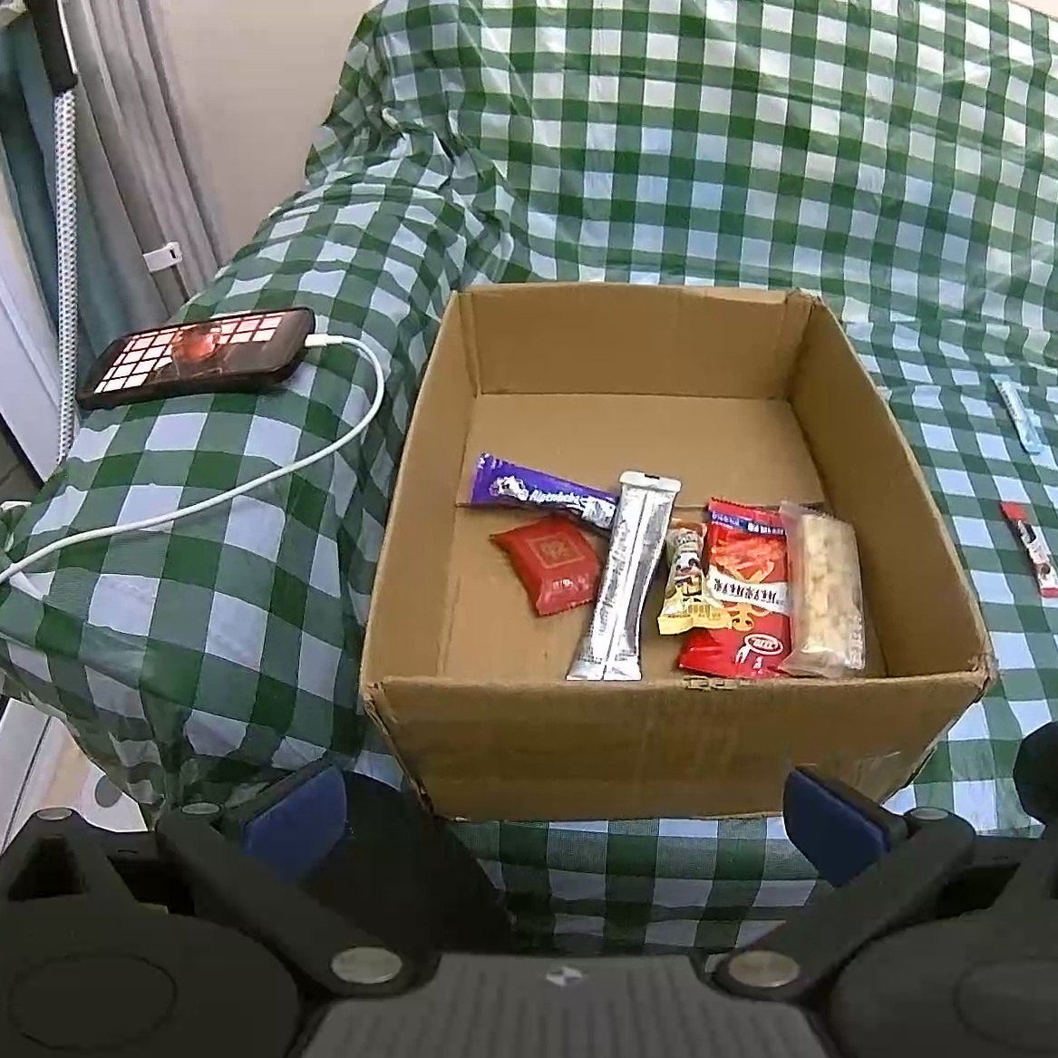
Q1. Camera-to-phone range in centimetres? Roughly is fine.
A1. 35

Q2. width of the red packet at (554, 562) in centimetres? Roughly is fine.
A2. 5

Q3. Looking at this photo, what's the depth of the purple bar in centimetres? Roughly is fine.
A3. 42

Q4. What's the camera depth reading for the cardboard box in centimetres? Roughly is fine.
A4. 52

